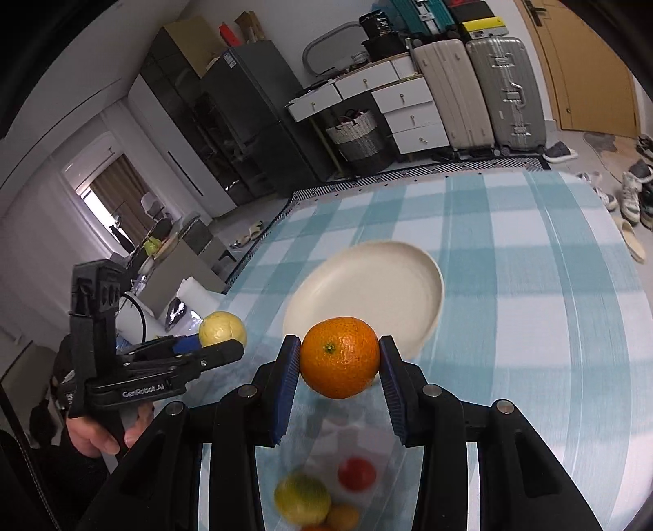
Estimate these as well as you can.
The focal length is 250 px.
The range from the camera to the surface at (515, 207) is 28.2 centimeters.
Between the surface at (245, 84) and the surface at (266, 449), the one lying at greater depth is the surface at (245, 84).
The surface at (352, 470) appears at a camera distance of 15.8 centimeters.
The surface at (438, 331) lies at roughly 23.3 centimeters from the camera.
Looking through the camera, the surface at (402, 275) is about 29.9 centimeters away.
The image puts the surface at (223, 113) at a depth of 168.5 centimeters.
